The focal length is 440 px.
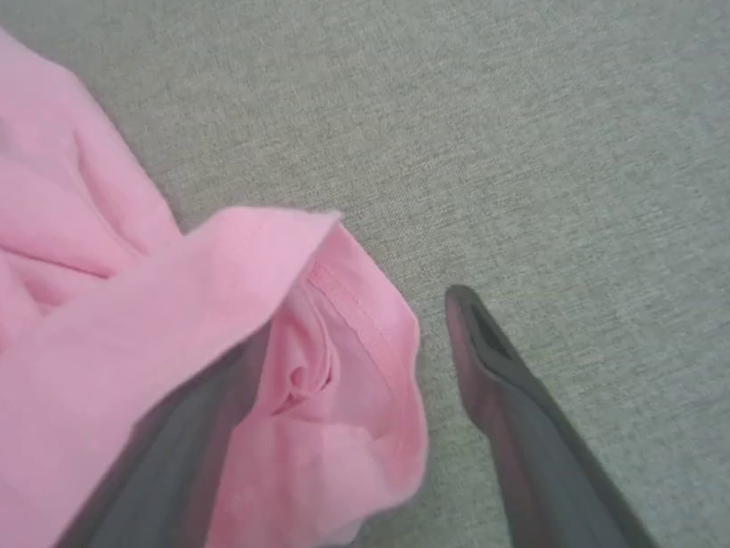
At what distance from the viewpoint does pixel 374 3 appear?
158mm

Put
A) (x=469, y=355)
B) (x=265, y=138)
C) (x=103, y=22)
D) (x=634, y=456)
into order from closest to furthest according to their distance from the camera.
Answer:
1. (x=469, y=355)
2. (x=634, y=456)
3. (x=265, y=138)
4. (x=103, y=22)

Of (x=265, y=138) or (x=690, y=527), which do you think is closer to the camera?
(x=690, y=527)

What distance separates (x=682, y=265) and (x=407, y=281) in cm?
7.5

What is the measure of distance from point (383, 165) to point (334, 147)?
1.7cm

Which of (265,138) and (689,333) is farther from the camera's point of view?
(265,138)

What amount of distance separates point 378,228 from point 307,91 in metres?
0.058

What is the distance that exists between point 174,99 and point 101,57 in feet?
0.148

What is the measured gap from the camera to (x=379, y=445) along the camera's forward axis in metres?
0.116

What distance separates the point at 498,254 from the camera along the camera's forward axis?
12.6 cm

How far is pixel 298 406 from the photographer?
11.8 centimetres

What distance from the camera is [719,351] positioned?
0.117m

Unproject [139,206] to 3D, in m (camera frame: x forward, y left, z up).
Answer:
(0.140, 0.075, 0.022)

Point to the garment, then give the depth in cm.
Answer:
(41, 291), 13.0 cm

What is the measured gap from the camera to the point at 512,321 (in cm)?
12.2

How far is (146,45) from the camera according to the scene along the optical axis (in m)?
0.165

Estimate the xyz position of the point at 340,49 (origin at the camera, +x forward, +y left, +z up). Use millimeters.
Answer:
(153, 9, 81)

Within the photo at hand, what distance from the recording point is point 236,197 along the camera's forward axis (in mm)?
137
